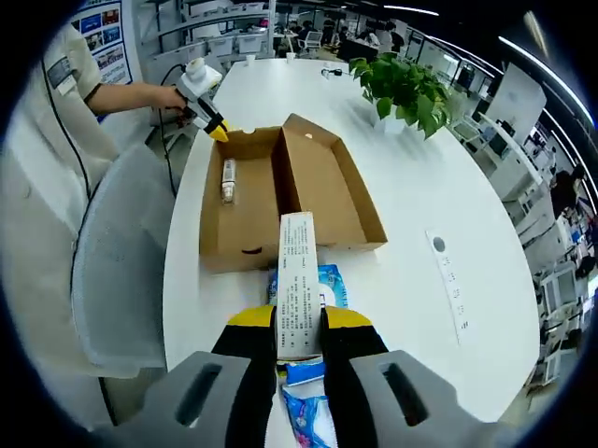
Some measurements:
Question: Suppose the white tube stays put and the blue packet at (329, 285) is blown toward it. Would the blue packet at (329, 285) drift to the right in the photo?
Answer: No

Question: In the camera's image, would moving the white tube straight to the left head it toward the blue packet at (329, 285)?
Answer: No

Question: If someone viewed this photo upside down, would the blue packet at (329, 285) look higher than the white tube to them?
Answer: Yes

